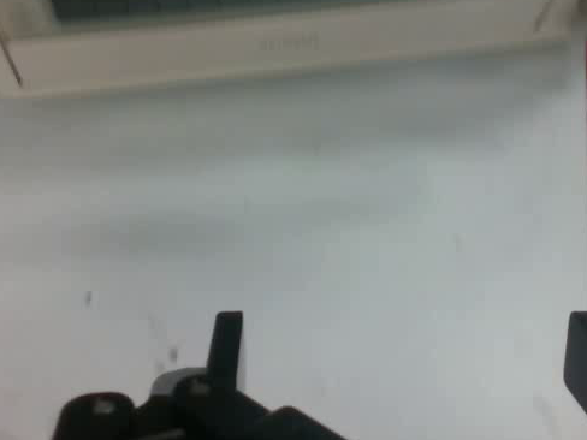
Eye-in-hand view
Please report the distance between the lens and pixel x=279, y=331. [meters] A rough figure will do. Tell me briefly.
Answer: The depth of pixel x=279, y=331 is 0.47 m.
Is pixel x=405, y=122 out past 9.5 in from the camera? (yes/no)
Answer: yes
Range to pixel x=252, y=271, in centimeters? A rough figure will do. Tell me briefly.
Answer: Seen from the camera, pixel x=252, y=271 lies at a depth of 49 cm.
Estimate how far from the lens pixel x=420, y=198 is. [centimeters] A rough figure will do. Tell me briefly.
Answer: Along the camera's viewing axis, pixel x=420, y=198 is 52 cm out.
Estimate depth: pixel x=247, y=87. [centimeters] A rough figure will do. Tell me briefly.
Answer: In camera coordinates, pixel x=247, y=87 has a depth of 56 cm.
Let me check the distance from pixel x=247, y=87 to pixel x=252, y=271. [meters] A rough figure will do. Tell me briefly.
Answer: The direct distance between pixel x=247, y=87 and pixel x=252, y=271 works out to 0.15 m.
